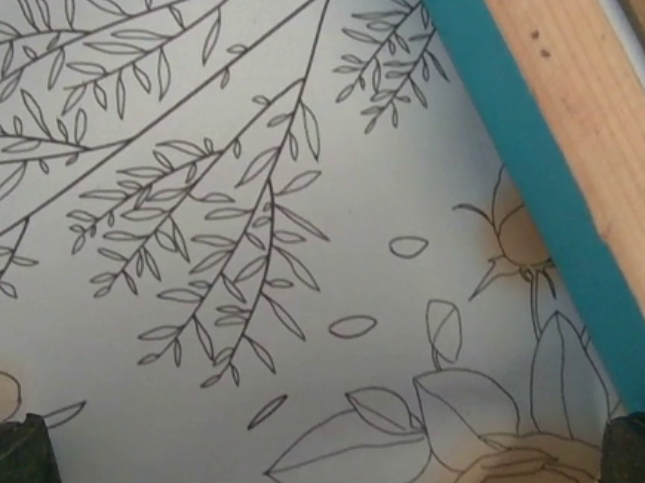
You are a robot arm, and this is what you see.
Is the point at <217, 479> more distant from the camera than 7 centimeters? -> yes
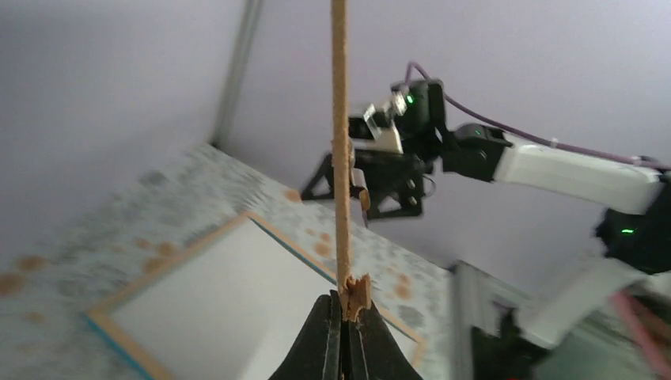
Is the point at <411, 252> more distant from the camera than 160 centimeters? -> no
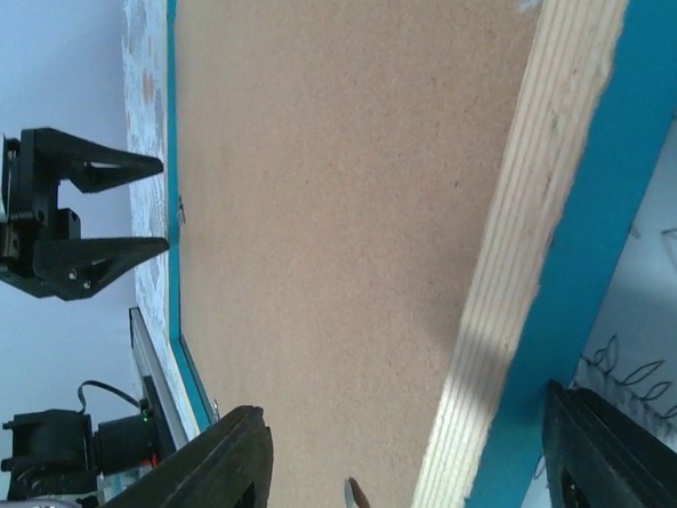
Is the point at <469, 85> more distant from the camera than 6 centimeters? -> yes
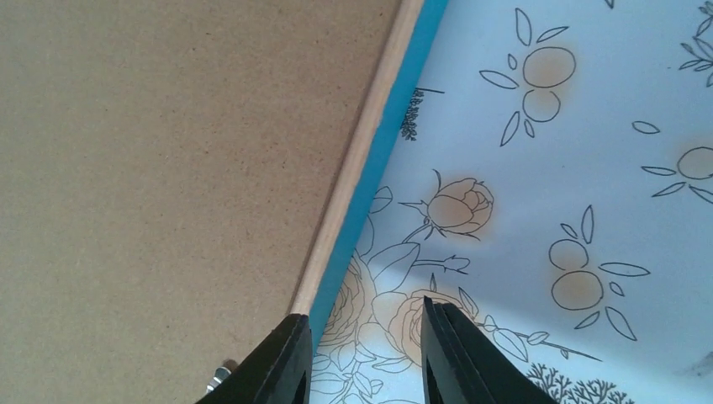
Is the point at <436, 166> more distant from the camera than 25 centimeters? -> no
